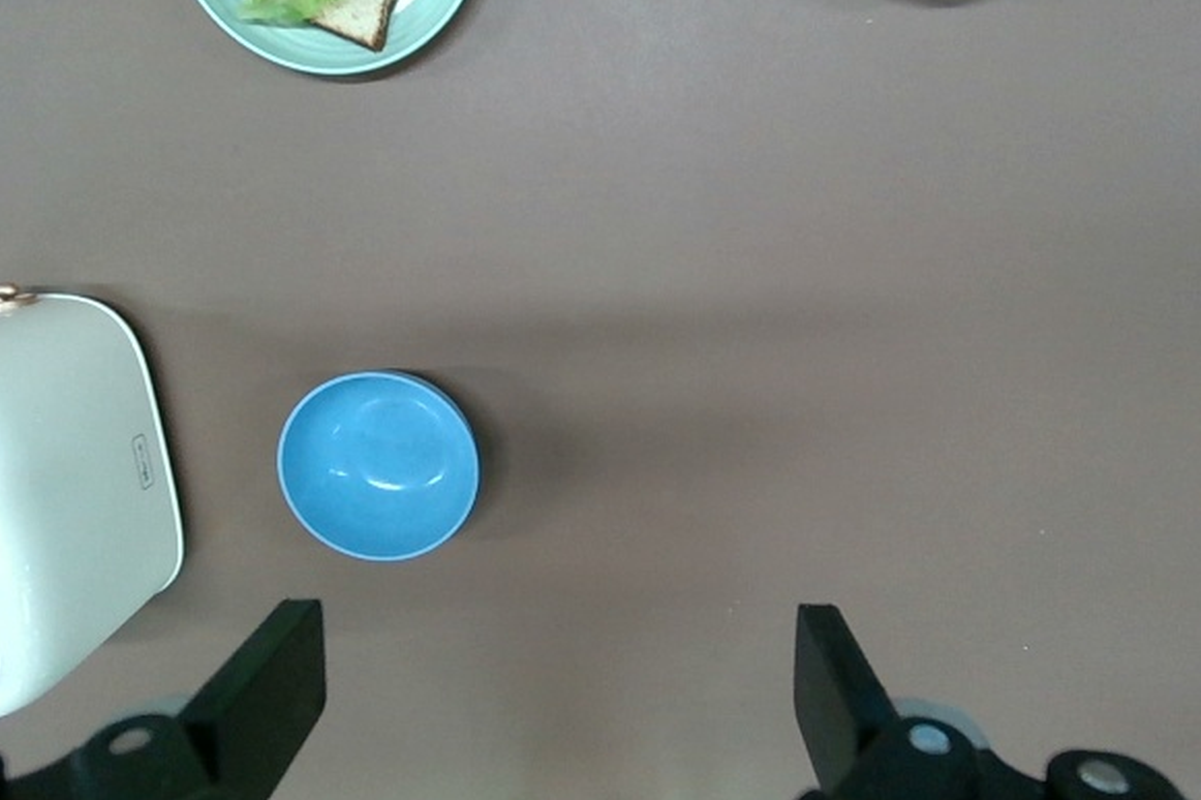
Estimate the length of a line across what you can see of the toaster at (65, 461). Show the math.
Real size ≈ 24.3 cm
Endpoints: (65, 294), (65, 674)
Apparent size = 674 − 294 = 380 px
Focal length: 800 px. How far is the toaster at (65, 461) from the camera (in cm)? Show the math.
Distance from the camera = focal length × real size / apparent size = 800 × 24.3 / 380 = 51.2 cm
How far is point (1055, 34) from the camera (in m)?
0.522
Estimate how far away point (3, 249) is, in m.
0.556
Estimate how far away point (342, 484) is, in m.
0.568
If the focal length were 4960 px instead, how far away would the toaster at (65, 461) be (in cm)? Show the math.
Distance from the camera = focal length × real size / apparent size = 4960 × 24.3 / 380 = 317.2 cm
